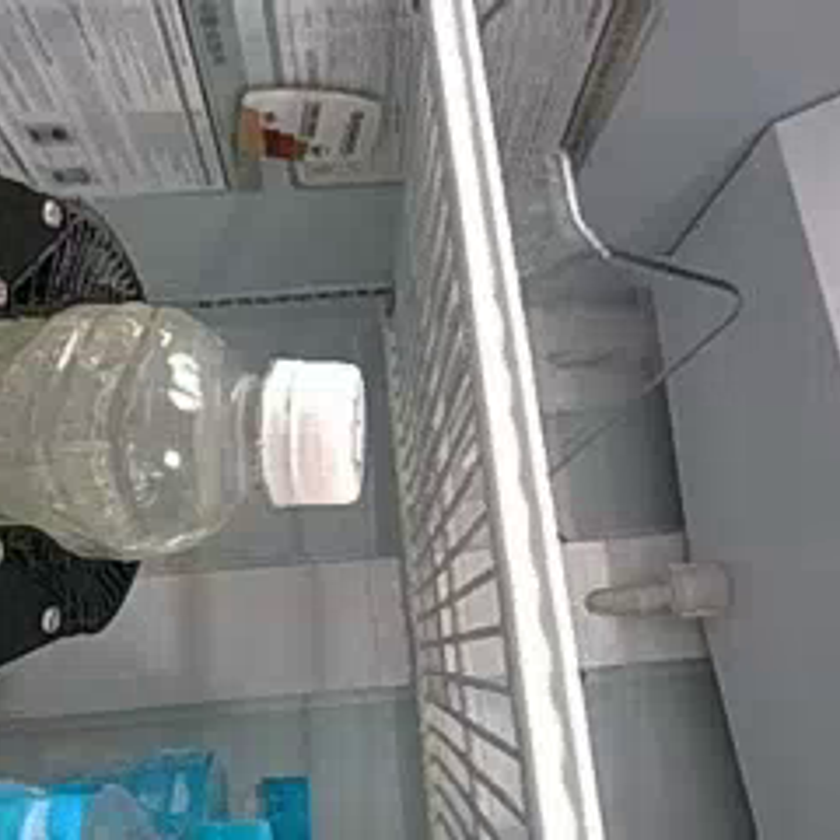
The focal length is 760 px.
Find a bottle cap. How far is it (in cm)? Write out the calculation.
Location: (316, 390)
Edge pixels: (313, 362), (313, 502)
Size in pixels = 502 - 362 = 140 px
True size ≈ 2.7 cm
Distance = focal length * true size / size in pixels = 760 * 2.7 / 140 = 14.7 cm
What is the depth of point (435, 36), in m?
0.229
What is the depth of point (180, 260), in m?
0.494
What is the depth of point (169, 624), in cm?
50.2
